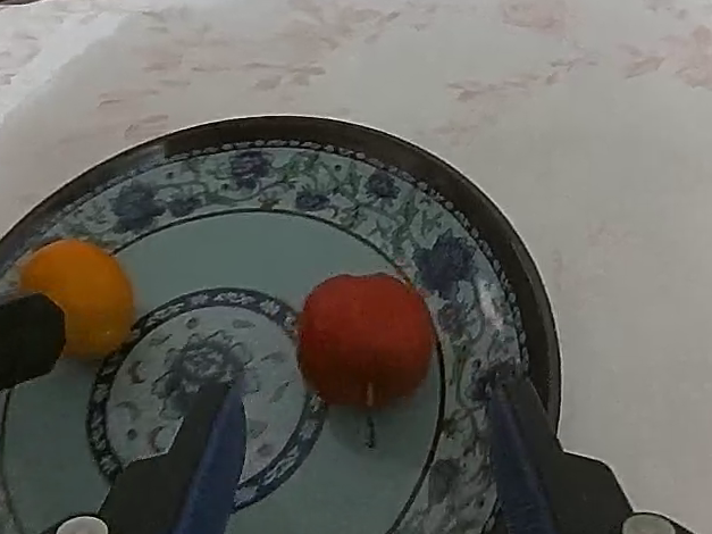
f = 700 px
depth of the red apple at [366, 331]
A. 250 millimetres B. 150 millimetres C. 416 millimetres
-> B. 150 millimetres
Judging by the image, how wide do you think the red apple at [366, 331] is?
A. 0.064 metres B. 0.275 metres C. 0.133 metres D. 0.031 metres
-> D. 0.031 metres
